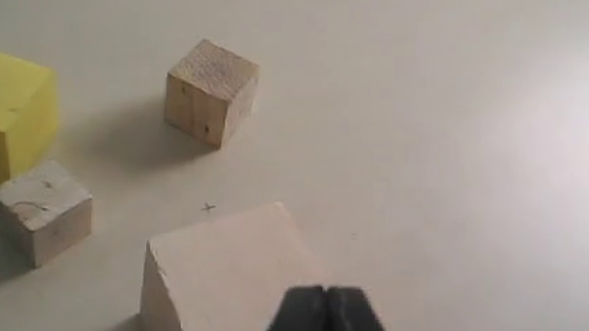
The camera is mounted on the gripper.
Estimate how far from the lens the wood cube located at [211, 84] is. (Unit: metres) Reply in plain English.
In camera coordinates, the wood cube located at [211, 84] has a depth of 0.471 metres.
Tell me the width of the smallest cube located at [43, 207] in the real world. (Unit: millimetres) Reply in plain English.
The width across the smallest cube located at [43, 207] works out to 52 millimetres.
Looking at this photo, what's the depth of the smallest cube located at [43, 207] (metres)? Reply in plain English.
In camera coordinates, the smallest cube located at [43, 207] has a depth of 0.390 metres.
